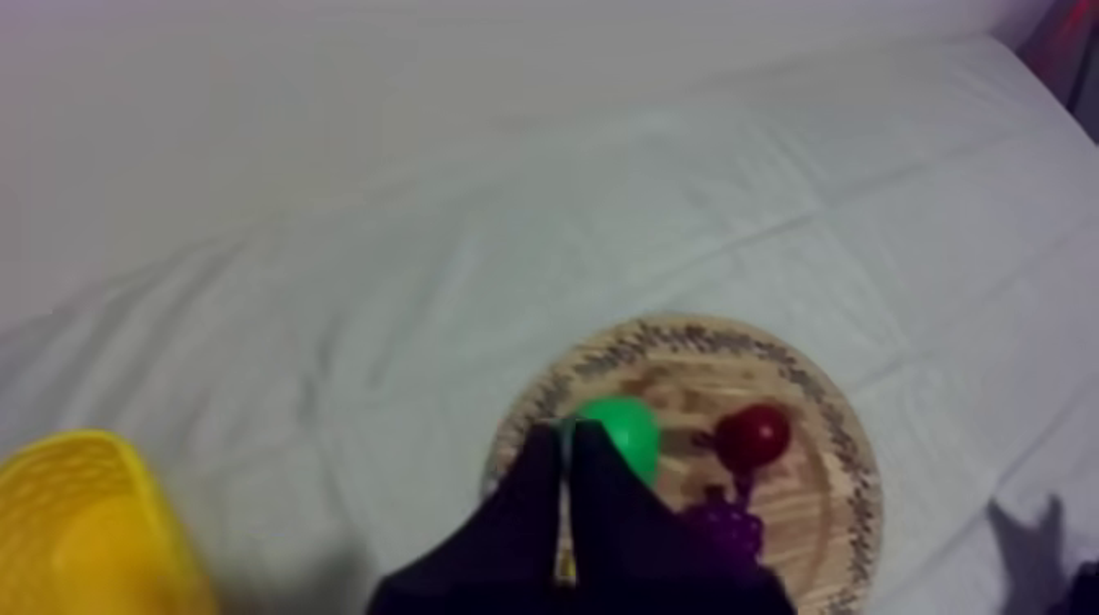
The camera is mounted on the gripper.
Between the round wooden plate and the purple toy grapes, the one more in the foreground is the purple toy grapes.
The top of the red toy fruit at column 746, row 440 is 4.9 cm above the table.
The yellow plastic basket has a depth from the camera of 39.2 cm.
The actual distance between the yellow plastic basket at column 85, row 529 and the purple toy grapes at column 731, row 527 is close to 50.6 cm.
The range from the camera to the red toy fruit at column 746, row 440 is 45.2 cm.
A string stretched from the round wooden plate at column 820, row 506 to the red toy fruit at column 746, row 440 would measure 9.9 cm.
